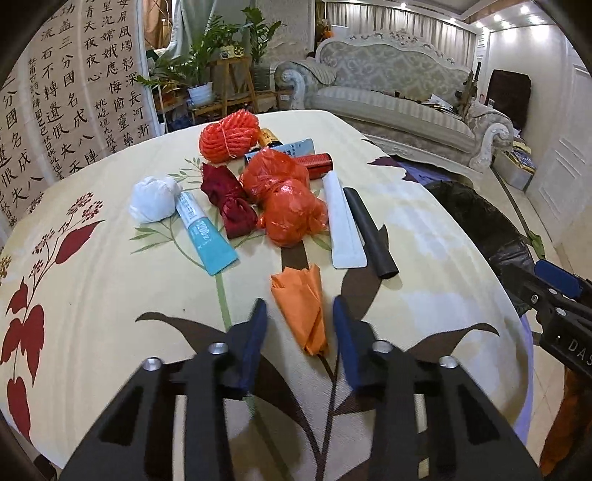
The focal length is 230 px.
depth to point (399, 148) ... 143.3 centimetres
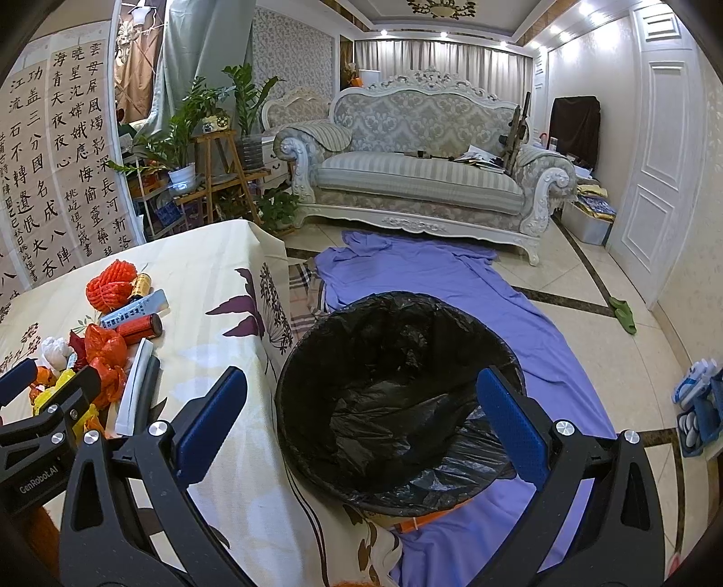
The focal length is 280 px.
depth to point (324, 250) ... 160.8 centimetres
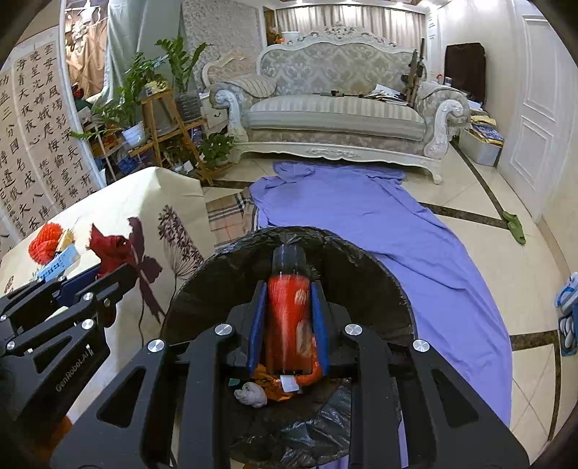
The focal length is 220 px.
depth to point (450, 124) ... 106.0 centimetres
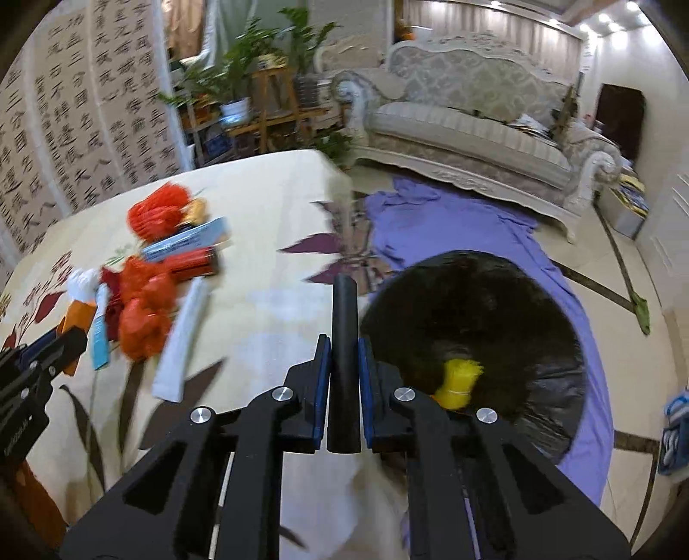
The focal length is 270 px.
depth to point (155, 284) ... 16.4 centimetres
